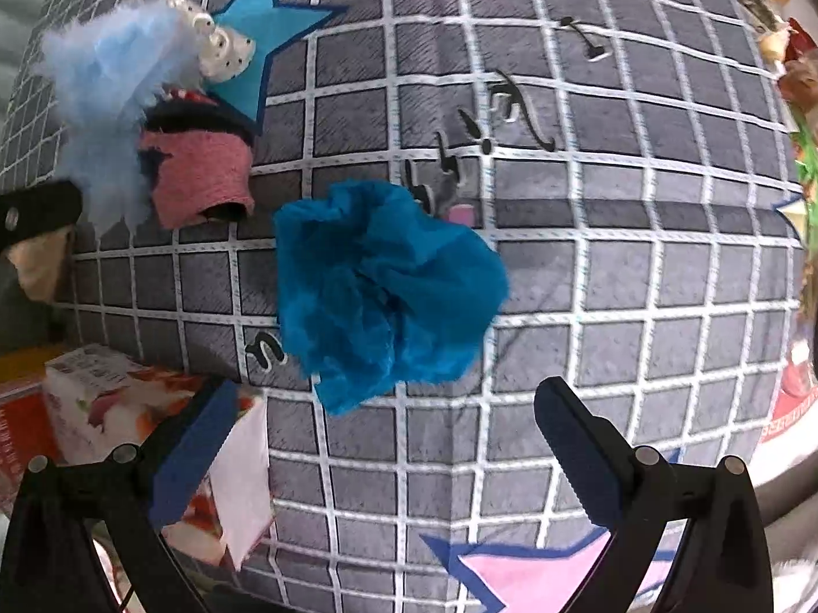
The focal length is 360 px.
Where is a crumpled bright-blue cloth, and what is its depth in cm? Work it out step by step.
Location: (381, 290)
Opposite edges: (355, 180), (416, 383)
Size in pixels = √((416 - 355)² + (383 - 180)²) = 212 px
Physical size ≈ 7.9 cm
Depth = focal length · physical size / size in pixels = 360 · 7.9 / 212 = 13.4 cm
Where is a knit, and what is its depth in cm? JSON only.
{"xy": [200, 168], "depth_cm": 12.6}
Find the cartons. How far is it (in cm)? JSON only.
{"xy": [107, 418], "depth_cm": 12.2}
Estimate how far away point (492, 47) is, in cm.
14.2
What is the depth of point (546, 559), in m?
0.15
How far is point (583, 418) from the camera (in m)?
0.07
